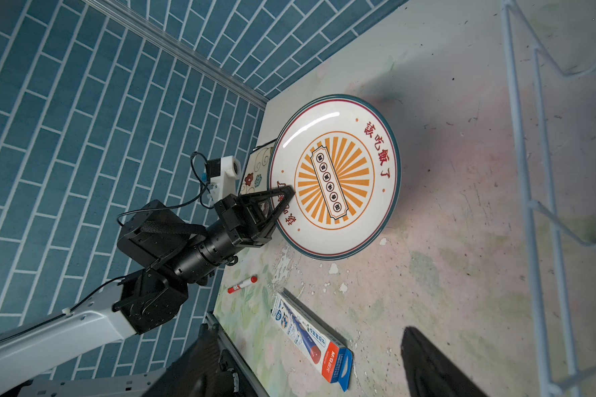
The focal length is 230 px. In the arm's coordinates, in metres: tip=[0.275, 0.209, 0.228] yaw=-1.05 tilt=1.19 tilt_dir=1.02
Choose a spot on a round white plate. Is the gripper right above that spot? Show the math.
Round white plate: at (335, 154)
Going straight down, the gripper lands at: (478, 338)
Error right in the picture ≈ -0.066 m
Error up in the picture ≈ 0.199 m
Picture right, in the arm's axes = (cos(yaw), sin(yaw)) = (cos(-1.05), sin(-1.05)) = (0.498, -0.867)
Picture up, in the arm's axes = (-sin(yaw), cos(yaw)) = (0.867, 0.498)
Move = error right · picture right + error up · picture up = -0.066 · (0.498, -0.867) + 0.199 · (0.867, 0.498) = (0.140, 0.156) m
Target = tip + move = (0.275, 0.209) + (0.140, 0.156) = (0.415, 0.365) m
Distance to move = √(0.140² + 0.156²) = 0.210 m
Lined up (within 0.02 m)? 0.210 ≥ 0.02, so no
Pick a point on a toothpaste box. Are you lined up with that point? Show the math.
Toothpaste box: at (324, 350)
Going straight down, the gripper lands at: (478, 338)
Error right in the picture ≈ -0.197 m
Error up in the picture ≈ -0.012 m
Picture right, in the arm's axes = (cos(yaw), sin(yaw)) = (cos(-1.05), sin(-1.05)) = (0.498, -0.867)
Picture up, in the arm's axes = (-sin(yaw), cos(yaw)) = (0.867, 0.498)
Move = error right · picture right + error up · picture up = -0.197 · (0.498, -0.867) + (-0.012) · (0.867, 0.498) = (-0.109, 0.165) m
Target = tip + move = (0.275, 0.209) + (-0.109, 0.165) = (0.166, 0.374) m
Distance to move = √((-0.109)² + 0.165²) = 0.198 m
Lined up (within 0.02 m)? 0.198 ≥ 0.02, so no
